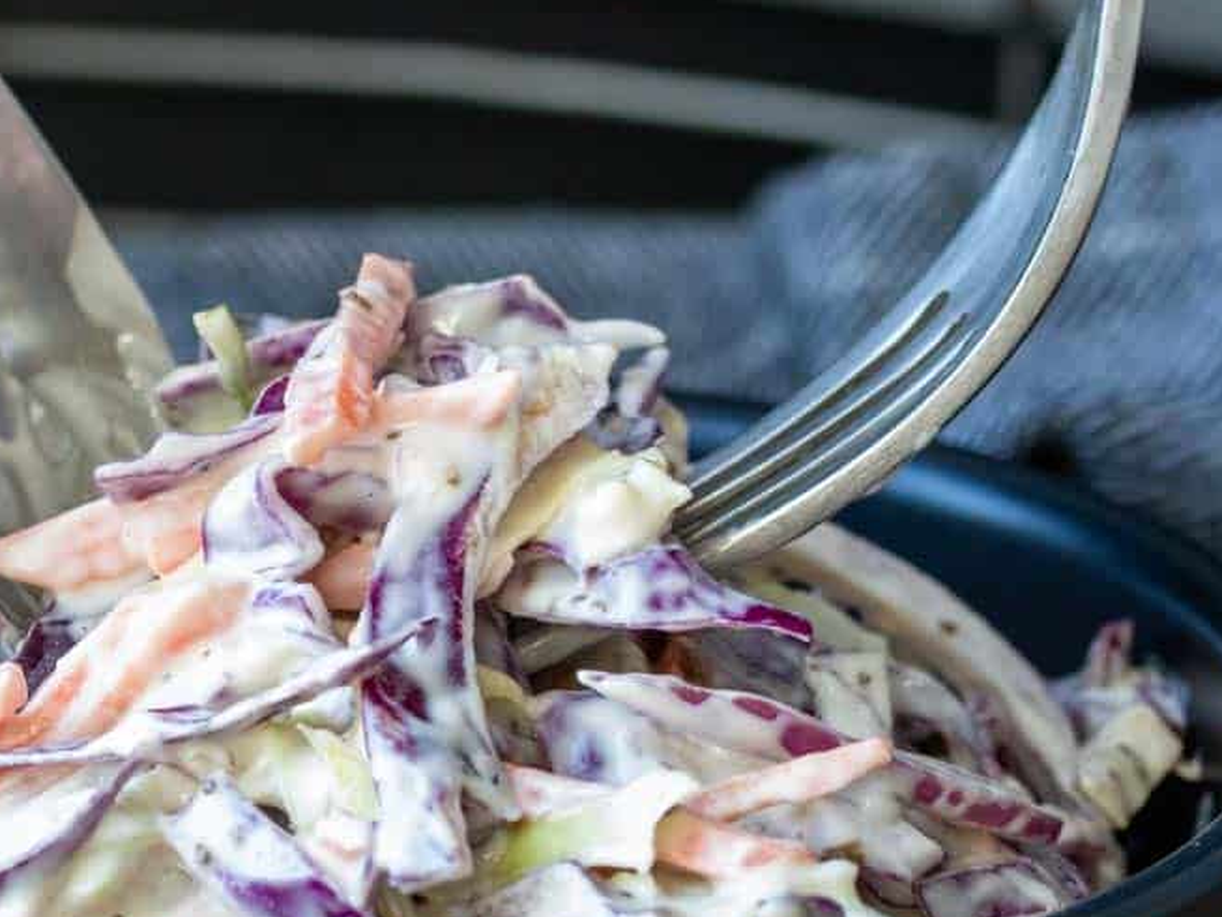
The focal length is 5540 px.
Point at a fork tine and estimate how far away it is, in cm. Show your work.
Location: (829, 416)
Edges: (687, 517), (964, 317)
Span in pixels = sqrt((964 - 687)^2 + (517 - 317)^2) = 342 px
Physical span: about 2.7 cm
Depth = focal length * physical span / span in pixels = 5540 * 2.7 / 342 = 43.7 cm
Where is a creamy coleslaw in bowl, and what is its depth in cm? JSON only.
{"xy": [395, 715], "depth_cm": 40.0}
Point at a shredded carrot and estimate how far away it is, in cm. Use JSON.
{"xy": [126, 657], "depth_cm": 41.0}
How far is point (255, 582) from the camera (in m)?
0.412
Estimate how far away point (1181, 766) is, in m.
0.451
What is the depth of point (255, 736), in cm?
40.6
